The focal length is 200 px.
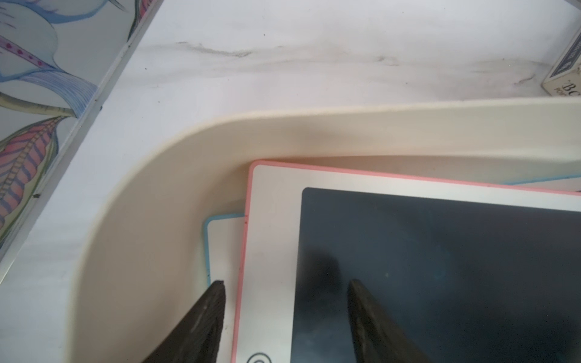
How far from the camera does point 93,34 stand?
160 mm

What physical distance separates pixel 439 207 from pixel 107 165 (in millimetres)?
198

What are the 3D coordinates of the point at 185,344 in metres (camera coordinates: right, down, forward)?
(-0.031, 0.047, 0.061)

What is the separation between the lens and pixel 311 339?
0.099m

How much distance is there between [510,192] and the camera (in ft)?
0.368

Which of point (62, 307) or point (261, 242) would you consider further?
point (62, 307)

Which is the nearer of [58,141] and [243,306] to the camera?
[243,306]

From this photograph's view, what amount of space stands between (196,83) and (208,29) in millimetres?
38

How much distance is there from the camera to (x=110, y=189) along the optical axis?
12.8 cm

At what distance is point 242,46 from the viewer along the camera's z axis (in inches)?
5.64

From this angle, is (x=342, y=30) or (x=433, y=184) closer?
(x=433, y=184)

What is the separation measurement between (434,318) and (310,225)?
3.20 inches

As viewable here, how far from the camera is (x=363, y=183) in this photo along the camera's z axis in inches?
4.16

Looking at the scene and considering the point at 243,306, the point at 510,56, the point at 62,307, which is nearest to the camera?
the point at 243,306

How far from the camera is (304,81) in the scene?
0.145 meters

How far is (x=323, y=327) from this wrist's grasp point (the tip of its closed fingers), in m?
0.026

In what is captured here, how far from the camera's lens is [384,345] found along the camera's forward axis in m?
0.063

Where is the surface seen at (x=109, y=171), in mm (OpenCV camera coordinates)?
(-113, -3, 129)

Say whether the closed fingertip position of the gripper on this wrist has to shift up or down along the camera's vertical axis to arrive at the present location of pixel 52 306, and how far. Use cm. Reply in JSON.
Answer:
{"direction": "down", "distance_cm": 2.1}

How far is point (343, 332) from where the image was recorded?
0.100m

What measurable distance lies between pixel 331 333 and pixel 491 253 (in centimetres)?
9.7

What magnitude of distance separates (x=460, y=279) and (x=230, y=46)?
194 millimetres

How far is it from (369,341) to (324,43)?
6.53 inches

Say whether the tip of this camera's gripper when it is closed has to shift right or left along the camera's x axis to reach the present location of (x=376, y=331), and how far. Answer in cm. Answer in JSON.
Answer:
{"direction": "right", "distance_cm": 2.9}

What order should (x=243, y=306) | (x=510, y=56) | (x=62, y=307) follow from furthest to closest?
(x=510, y=56)
(x=62, y=307)
(x=243, y=306)

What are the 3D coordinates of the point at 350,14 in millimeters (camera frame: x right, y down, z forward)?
(47, -115, 153)

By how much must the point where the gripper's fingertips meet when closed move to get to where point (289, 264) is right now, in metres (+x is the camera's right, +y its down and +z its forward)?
(0.000, -0.010, 0.005)
